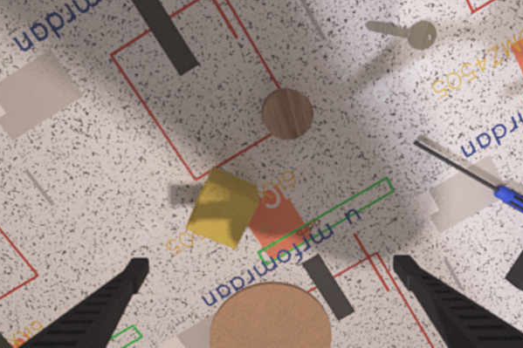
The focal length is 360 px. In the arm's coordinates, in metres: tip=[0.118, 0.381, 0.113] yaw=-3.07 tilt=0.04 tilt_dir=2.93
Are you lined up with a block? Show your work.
Block: pixel (223, 208)
Going straight down, the gripper lands at: (260, 183)
Gap right in the image ≈ -0.025 m
Gap up in the image ≈ -0.004 m
Image right, in the arm's axes = (cos(yaw), sin(yaw)) = (cos(-3.07), sin(-3.07)) = (-0.997, -0.072)
Image up, in the arm's axes = (-sin(yaw), cos(yaw)) = (0.072, -0.997)
Move = gap right * image right + gap up * image up = -0.025 * (-0.997, -0.072) + (-0.004) * (0.072, -0.997) = (0.025, 0.006) m
Target = tip + move = (0.118, 0.381) + (0.025, 0.006) = (0.143, 0.387) m
Length of the move = sqrt(0.025^2 + 0.006^2) = 0.026 m
Lined up (within 0.02 m)? 0.026 >= 0.02, so no
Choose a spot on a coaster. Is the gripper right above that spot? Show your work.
Coaster: pixel (271, 318)
Going straight down, the gripper lands at: (260, 183)
Gap right in the image ≈ 0.007 m
Gap up in the image ≈ -0.111 m
Image right, in the arm's axes = (cos(yaw), sin(yaw)) = (cos(-3.07), sin(-3.07)) = (-0.997, -0.072)
Image up, in the arm's axes = (-sin(yaw), cos(yaw)) = (0.072, -0.997)
Move = gap right * image right + gap up * image up = 0.007 * (-0.997, -0.072) + (-0.111) * (0.072, -0.997) = (-0.015, 0.110) m
Target = tip + move = (0.118, 0.381) + (-0.015, 0.110) = (0.103, 0.491) m
Length of the move = sqrt((-0.015)^2 + 0.110^2) = 0.111 m
Lined up (within 0.02 m)? 0.111 >= 0.02, so no
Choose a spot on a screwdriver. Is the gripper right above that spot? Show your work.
Screwdriver: pixel (498, 191)
Going straight down, the gripper lands at: (260, 183)
Gap right in the image ≈ 0.178 m
Gap up in the image ≈ -0.008 m
Image right, in the arm's axes = (cos(yaw), sin(yaw)) = (cos(-3.07), sin(-3.07)) = (-0.997, -0.072)
Image up, in the arm's axes = (-sin(yaw), cos(yaw)) = (0.072, -0.997)
Move = gap right * image right + gap up * image up = 0.178 * (-0.997, -0.072) + (-0.008) * (0.072, -0.997) = (-0.178, -0.005) m
Target = tip + move = (0.118, 0.381) + (-0.178, -0.005) = (-0.060, 0.376) m
Length of the move = sqrt((-0.178)^2 + (-0.005)^2) = 0.178 m
Lined up (within 0.02 m)? 0.178 >= 0.02, so no
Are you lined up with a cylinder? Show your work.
Cylinder: pixel (287, 113)
Going straight down, the gripper lands at: (260, 183)
Gap right in the image ≈ 0.018 m
Gap up in the image ≈ 0.055 m
Image right, in the arm's axes = (cos(yaw), sin(yaw)) = (cos(-3.07), sin(-3.07)) = (-0.997, -0.072)
Image up, in the arm's axes = (-sin(yaw), cos(yaw)) = (0.072, -0.997)
Move = gap right * image right + gap up * image up = 0.018 * (-0.997, -0.072) + 0.055 * (0.072, -0.997) = (-0.014, -0.056) m
Target = tip + move = (0.118, 0.381) + (-0.014, -0.056) = (0.104, 0.325) m
Length of the move = sqrt((-0.014)^2 + (-0.056)^2) = 0.058 m
Lined up (within 0.02 m)? 0.058 >= 0.02, so no
